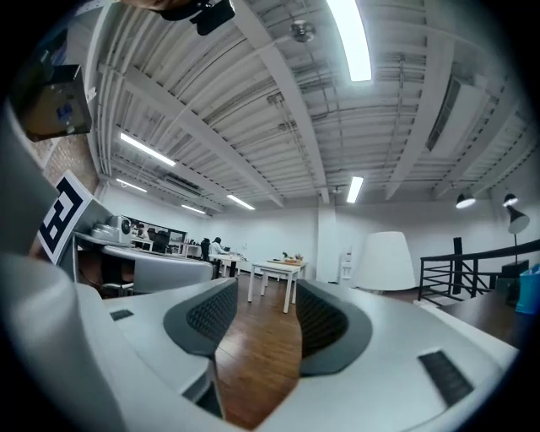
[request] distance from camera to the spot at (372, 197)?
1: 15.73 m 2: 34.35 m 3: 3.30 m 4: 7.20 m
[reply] 3
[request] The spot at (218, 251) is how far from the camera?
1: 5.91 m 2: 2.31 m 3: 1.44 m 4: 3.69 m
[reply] 4
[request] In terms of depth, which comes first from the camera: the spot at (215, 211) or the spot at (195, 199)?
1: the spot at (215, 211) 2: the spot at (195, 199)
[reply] 2
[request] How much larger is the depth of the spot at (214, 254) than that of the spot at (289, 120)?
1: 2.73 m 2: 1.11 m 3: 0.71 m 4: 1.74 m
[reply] 4
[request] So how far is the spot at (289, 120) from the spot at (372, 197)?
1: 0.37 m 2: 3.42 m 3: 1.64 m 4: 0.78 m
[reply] 2
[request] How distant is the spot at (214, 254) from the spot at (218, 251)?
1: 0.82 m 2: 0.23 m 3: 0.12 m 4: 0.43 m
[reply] 2
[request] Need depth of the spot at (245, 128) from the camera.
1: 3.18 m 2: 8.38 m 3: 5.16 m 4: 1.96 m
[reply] 4
